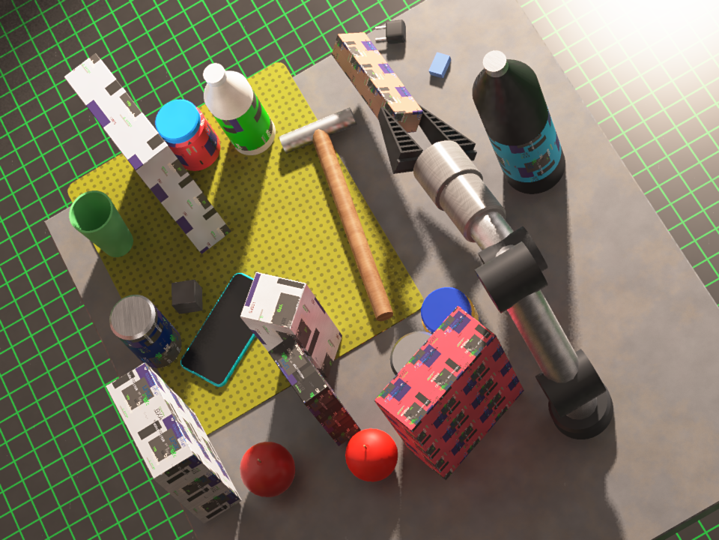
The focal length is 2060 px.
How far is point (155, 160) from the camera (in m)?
2.708
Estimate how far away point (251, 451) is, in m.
2.753
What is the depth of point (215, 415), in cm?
285.1
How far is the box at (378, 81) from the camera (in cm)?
295.8
